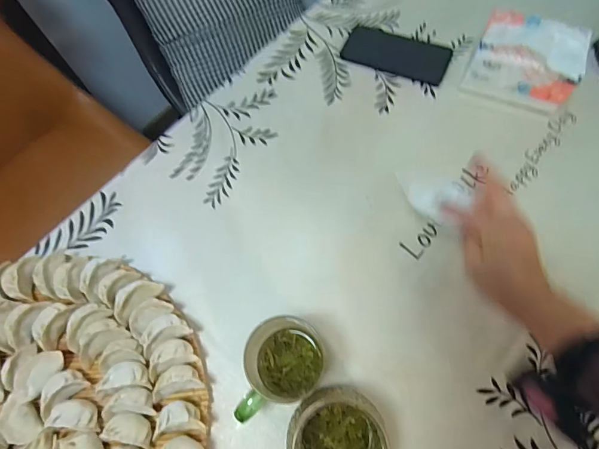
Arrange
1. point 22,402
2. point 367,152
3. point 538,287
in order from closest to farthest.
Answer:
point 538,287, point 22,402, point 367,152

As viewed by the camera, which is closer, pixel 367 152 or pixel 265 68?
pixel 367 152

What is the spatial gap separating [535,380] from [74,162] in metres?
1.15

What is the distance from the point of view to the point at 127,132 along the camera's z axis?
3.576 ft

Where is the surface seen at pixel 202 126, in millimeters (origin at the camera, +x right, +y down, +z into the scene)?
(-143, -143, 539)

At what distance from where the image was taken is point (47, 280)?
16.69 inches

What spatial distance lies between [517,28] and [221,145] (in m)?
0.43

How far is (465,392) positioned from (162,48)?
90.3cm

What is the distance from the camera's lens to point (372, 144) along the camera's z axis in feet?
1.68

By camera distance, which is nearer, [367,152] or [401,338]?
[401,338]

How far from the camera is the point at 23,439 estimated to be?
0.36m

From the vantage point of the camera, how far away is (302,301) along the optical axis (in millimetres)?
429

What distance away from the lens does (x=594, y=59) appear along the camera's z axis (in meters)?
0.57

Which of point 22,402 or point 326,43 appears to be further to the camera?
point 326,43

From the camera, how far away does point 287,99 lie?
1.810ft

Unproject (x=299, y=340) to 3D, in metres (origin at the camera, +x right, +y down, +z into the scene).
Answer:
(0.000, 0.121, 0.386)

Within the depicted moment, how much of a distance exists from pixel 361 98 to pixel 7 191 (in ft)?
3.13

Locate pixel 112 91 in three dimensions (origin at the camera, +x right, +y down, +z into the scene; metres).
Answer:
(-0.637, -0.456, 1.253)

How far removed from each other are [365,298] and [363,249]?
0.06 m

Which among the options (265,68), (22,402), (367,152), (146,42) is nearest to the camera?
(22,402)

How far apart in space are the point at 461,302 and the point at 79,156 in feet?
3.47

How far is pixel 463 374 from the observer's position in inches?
15.19

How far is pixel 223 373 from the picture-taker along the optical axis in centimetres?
40.3
